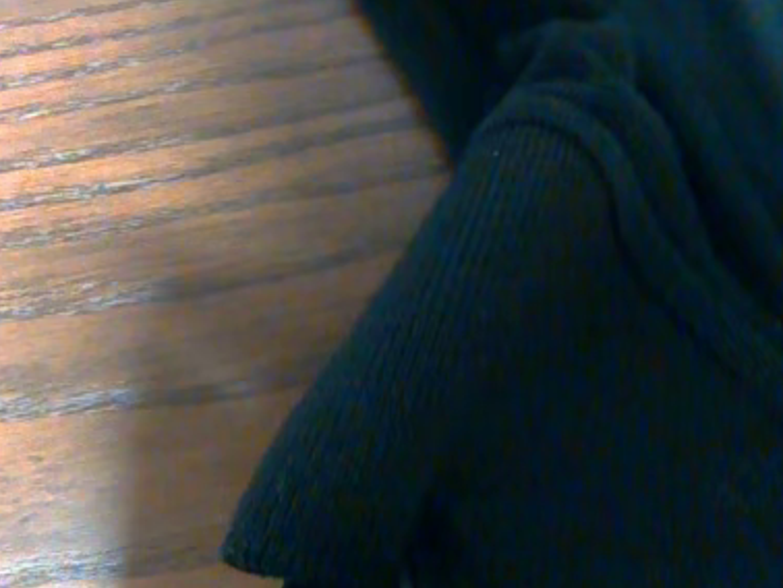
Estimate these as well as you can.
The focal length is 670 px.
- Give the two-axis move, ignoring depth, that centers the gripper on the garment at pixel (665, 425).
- Right by 48 mm and up by 5 mm.
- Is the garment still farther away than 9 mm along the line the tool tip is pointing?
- Yes.
